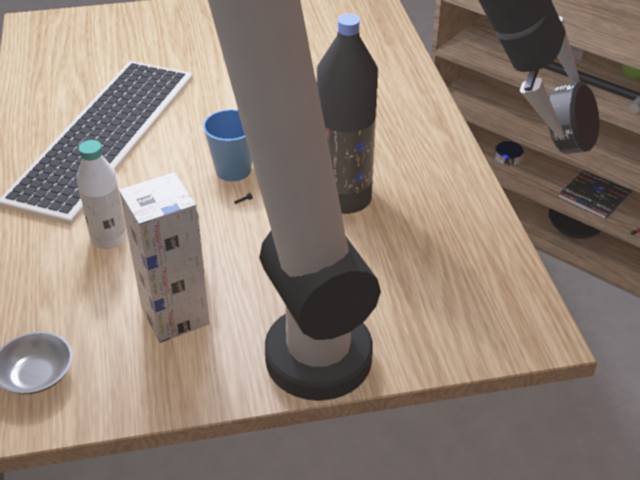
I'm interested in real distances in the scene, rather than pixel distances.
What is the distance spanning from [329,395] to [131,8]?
1.08 m

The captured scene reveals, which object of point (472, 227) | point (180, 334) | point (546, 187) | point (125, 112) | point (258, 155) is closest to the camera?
point (258, 155)

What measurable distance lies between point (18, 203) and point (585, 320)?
165.3 cm

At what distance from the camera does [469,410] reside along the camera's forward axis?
7.556 ft

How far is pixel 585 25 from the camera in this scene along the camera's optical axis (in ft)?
7.66

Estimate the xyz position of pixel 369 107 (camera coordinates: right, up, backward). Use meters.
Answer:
(0.070, 0.188, -1.307)

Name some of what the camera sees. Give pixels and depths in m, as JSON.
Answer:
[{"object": "cup", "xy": [228, 151], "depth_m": 1.430}, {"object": "can", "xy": [575, 117], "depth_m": 1.087}]

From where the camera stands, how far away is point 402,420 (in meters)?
2.28

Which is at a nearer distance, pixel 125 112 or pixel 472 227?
pixel 472 227

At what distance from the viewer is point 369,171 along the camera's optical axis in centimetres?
139.2

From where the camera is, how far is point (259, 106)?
2.845 ft

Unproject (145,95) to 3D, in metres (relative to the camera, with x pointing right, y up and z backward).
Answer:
(-0.311, 0.258, -1.639)

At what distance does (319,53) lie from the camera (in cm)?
177.2

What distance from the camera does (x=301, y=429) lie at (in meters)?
2.26

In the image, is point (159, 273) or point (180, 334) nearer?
point (159, 273)

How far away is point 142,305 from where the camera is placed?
49.45 inches

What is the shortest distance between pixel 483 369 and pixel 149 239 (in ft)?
1.51

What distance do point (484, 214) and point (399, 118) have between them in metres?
0.28
